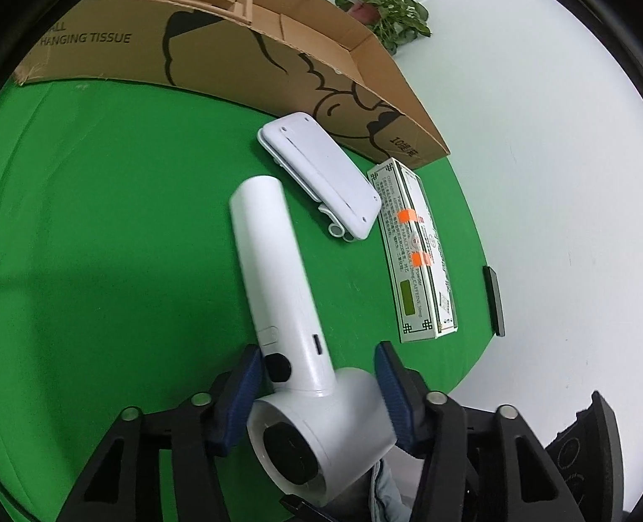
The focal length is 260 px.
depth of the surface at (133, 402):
89 mm
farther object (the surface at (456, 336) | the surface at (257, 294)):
the surface at (456, 336)
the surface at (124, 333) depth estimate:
99 mm
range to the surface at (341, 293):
202 mm
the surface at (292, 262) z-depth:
136 mm
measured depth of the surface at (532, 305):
585 mm
